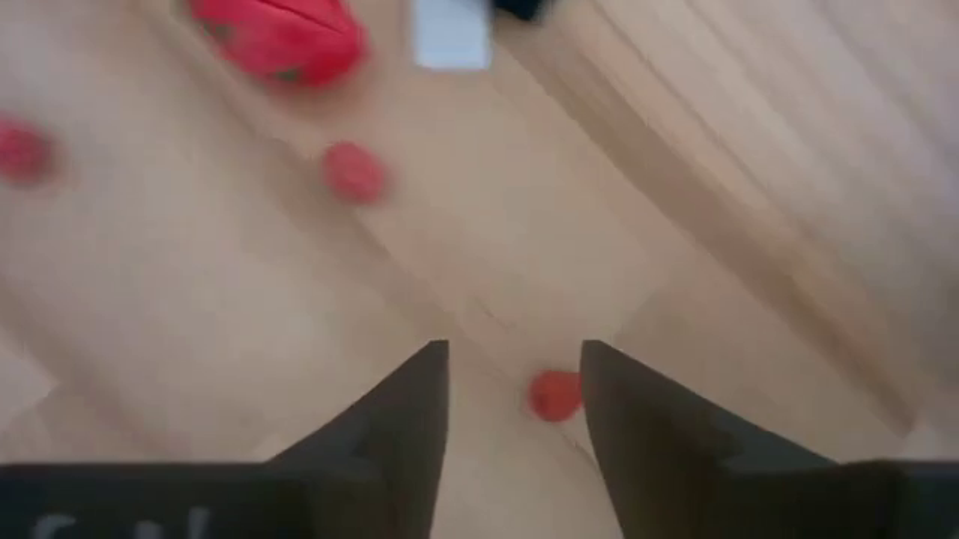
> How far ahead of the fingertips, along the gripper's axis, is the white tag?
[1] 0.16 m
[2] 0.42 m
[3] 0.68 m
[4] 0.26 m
[1]
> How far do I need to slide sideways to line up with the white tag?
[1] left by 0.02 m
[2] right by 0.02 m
[1]
